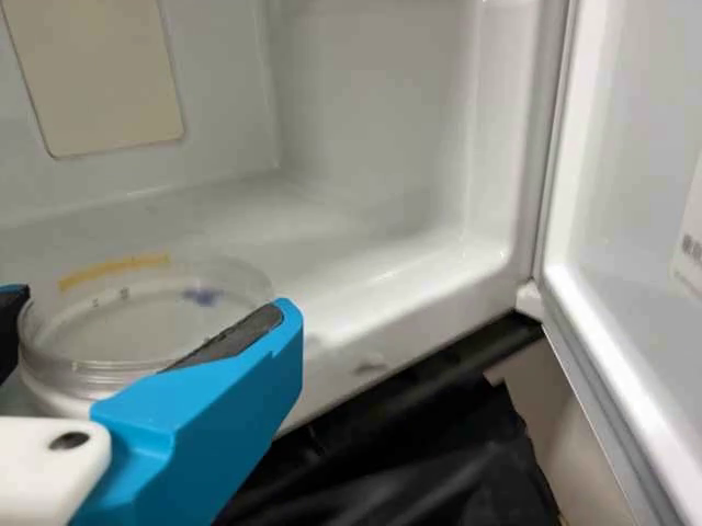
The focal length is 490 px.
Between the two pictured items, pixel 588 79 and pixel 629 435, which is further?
pixel 588 79

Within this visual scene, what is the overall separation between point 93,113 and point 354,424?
0.287 m

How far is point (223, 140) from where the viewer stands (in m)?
0.417

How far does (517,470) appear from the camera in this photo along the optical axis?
24.0 cm

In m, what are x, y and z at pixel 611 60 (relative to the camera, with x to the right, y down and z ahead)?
(0.101, -0.078, 0.193)

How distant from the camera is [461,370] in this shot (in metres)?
0.266

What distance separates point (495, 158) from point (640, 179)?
0.095 metres

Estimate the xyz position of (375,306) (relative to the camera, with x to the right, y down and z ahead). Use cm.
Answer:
(1.2, 2.1, 23.9)

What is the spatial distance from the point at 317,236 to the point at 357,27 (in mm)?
136

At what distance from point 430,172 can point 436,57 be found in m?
0.065

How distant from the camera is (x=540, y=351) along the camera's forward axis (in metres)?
0.292

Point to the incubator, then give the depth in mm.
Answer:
[373, 209], 350 mm

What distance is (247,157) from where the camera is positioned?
0.432m

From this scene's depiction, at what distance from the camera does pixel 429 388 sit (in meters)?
0.255

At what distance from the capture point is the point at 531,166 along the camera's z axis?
252mm

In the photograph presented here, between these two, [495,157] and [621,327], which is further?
[495,157]

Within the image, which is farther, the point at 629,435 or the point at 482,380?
the point at 482,380

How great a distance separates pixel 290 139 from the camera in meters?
0.422
